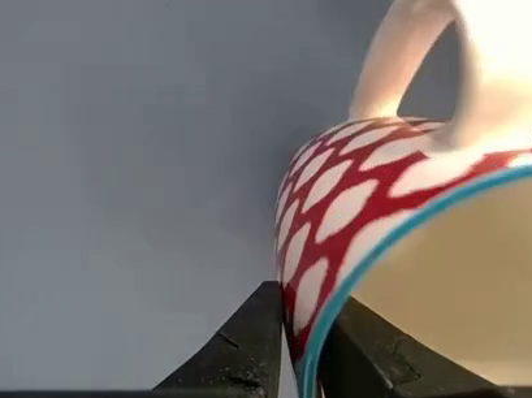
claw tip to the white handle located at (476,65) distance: 2.6 inches
